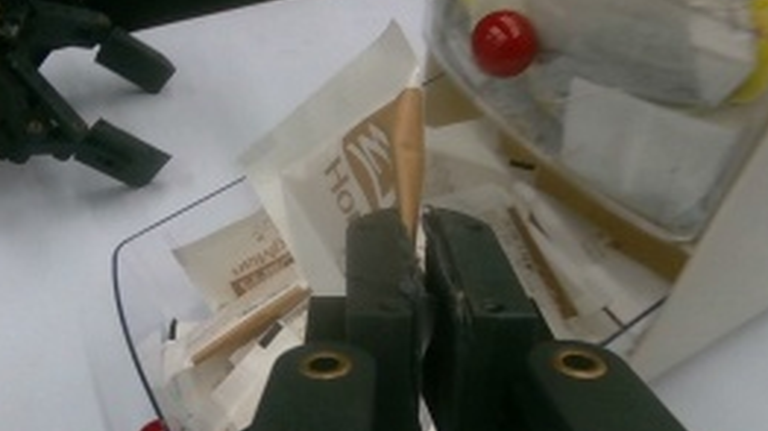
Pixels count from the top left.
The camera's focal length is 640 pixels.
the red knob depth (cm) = 16.0
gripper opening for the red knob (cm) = 1.7
